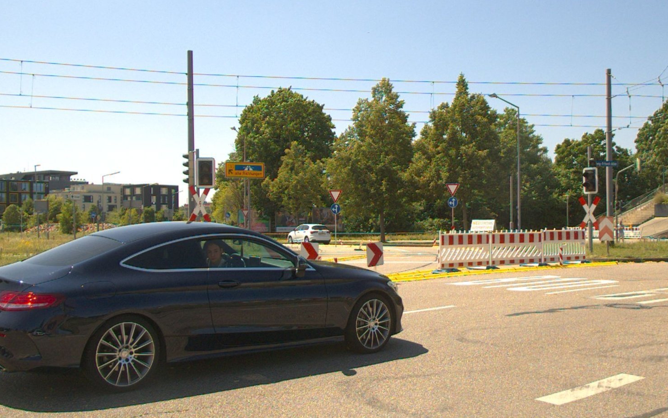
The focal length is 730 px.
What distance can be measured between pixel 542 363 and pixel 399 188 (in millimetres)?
51836

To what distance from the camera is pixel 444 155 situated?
55963 millimetres

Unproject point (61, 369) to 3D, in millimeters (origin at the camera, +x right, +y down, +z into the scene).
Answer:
(-2178, 1220, 5942)

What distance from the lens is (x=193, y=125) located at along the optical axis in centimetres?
3386

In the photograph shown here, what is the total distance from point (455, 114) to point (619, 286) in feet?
136

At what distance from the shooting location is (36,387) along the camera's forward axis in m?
6.35

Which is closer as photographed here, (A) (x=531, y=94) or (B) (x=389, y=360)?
(B) (x=389, y=360)

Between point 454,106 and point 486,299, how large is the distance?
44342mm

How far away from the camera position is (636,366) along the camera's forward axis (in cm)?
731

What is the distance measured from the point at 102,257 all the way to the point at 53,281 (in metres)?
0.45

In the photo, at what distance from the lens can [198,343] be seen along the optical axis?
6729 mm

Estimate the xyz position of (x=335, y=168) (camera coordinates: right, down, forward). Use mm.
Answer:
(159, -3252, 62178)

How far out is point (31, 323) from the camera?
5902mm

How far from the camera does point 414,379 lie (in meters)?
6.81

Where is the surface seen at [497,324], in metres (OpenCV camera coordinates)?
(2.27, 1.53, 10.07)

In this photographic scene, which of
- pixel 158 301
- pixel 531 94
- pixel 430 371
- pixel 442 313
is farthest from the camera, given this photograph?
pixel 531 94

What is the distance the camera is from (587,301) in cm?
1284

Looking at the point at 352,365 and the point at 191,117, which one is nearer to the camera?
the point at 352,365

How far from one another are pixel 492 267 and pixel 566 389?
1359cm

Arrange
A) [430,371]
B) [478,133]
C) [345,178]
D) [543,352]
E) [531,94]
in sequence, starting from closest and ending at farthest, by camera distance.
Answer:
[430,371] → [543,352] → [531,94] → [478,133] → [345,178]

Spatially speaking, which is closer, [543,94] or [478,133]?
[543,94]

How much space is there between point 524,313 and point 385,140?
51.8 m

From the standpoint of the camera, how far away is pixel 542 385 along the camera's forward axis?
21.8 ft
